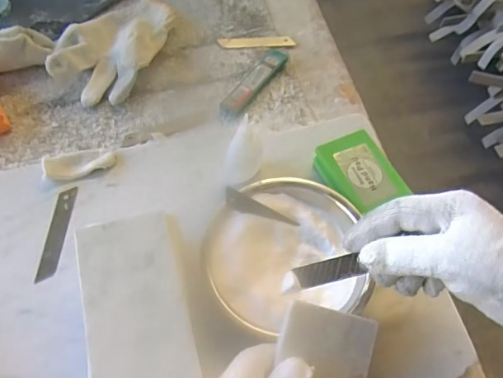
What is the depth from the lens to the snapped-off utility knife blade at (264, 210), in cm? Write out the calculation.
Edges: (226, 186), (299, 225)
Actual size across the view: about 7.7 cm
Size in the image = sqrt((299 - 226)^2 + (225 - 186)^2) = 83 px
Focal length: about 470 px
Distance from the camera = focal length * actual size / size in the image = 470 * 7.7 / 83 = 43.6 cm
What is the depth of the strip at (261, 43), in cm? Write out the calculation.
Edges: (218, 43), (294, 41)
Actual size across the view: about 10.2 cm
Size in the image = sqrt((294 - 218)^2 + (43 - 41)^2) = 76 px
Distance from the camera = focal length * actual size / size in the image = 470 * 10.2 / 76 = 63.1 cm
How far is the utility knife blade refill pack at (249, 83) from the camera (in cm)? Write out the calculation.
Edges: (282, 51), (222, 116)
Actual size across the view: about 10.9 cm
Size in the image = sqrt((282 - 222)^2 + (116 - 51)^2) = 88 px
Distance from the camera = focal length * actual size / size in the image = 470 * 10.9 / 88 = 58.2 cm
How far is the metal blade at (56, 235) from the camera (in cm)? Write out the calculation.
Edges: (69, 188), (43, 280)
Actual size across the view: about 9.5 cm
Size in the image = sqrt((69 - 43)^2 + (280 - 188)^2) = 96 px
Distance from the camera = focal length * actual size / size in the image = 470 * 9.5 / 96 = 46.5 cm
